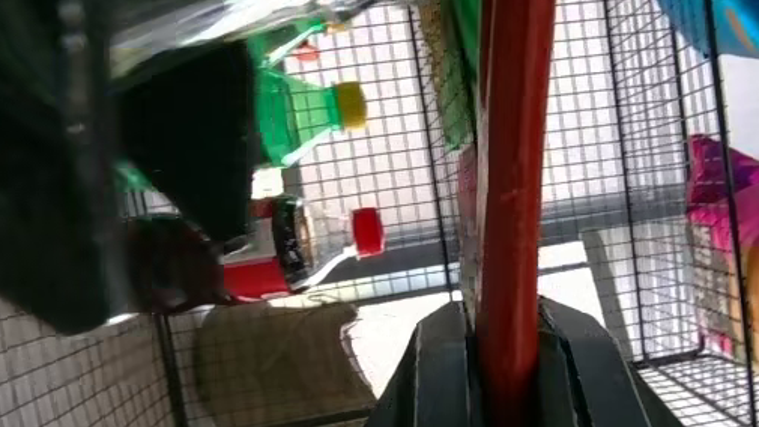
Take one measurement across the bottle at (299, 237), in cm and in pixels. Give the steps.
Actual size: about 5.4 cm
Edge pixels: (292, 197), (309, 286)
Size in the image = sqrt((309 - 292)^2 + (286 - 197)^2) = 91 px
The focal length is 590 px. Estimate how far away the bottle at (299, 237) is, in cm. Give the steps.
Distance from the camera = focal length * actual size / size in the image = 590 * 5.4 / 91 = 35.0 cm
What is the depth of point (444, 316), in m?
0.09
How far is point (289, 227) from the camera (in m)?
0.34
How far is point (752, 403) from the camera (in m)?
0.32
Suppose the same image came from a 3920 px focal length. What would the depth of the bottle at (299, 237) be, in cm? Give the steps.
Distance from the camera = focal length * actual size / size in the image = 3920 * 5.4 / 91 = 232.6 cm
